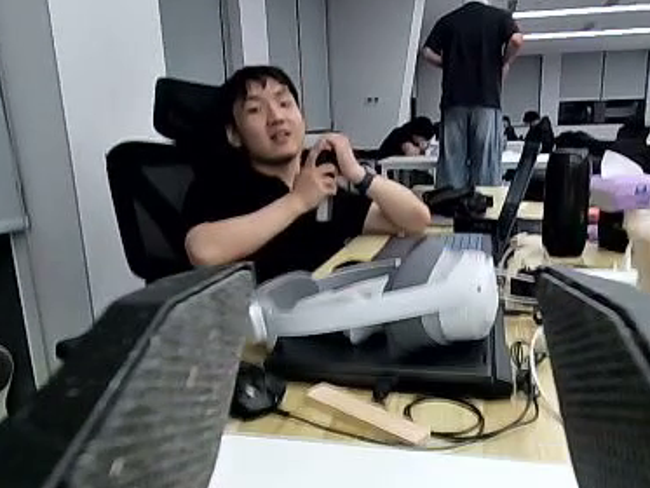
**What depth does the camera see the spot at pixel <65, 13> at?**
134.7 cm

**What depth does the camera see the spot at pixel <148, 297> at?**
7.9 cm

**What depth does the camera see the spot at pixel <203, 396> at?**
8.1 cm

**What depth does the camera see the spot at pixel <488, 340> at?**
56.7 cm

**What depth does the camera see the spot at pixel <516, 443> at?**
42.8 cm

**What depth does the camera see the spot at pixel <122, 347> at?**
6.9 cm

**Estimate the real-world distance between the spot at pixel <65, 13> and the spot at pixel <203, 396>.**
149.9 cm

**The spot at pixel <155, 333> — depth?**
7.0 cm

